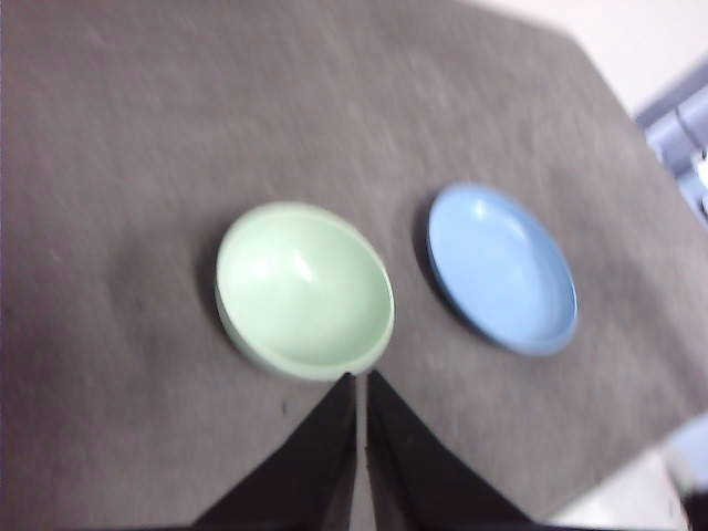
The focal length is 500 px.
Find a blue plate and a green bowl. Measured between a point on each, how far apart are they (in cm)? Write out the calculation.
Blue plate: pixel (505, 266), depth ≈ 57.0 cm
Green bowl: pixel (304, 288), depth ≈ 40.7 cm
Gap in the image plane ≈ 20.9 cm
Depth gap = 57.0 − 40.7 = 16.3 cm
Distance = √(gap in the image plane² + depth gap²) = √(20.9² + 16.3²) = 26.5 cm
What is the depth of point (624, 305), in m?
0.663
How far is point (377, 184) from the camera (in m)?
0.534
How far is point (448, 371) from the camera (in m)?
0.457
